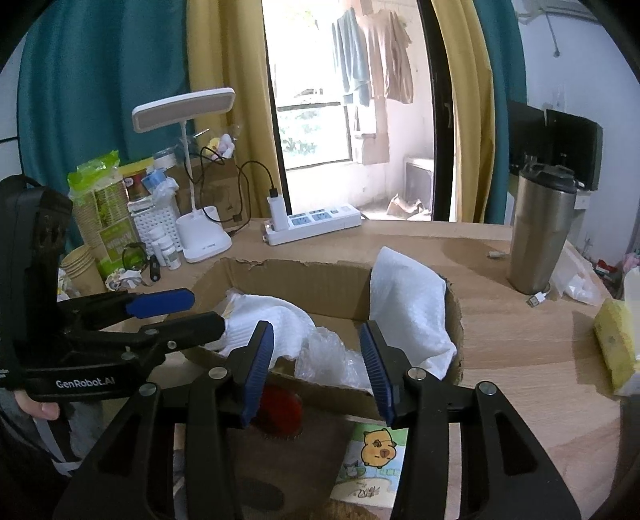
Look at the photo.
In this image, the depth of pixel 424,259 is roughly 35.9 centimeters.
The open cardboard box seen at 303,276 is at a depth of 26.1 centimeters.
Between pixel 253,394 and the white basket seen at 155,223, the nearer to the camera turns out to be pixel 253,394.
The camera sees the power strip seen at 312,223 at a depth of 46.1 centimeters.
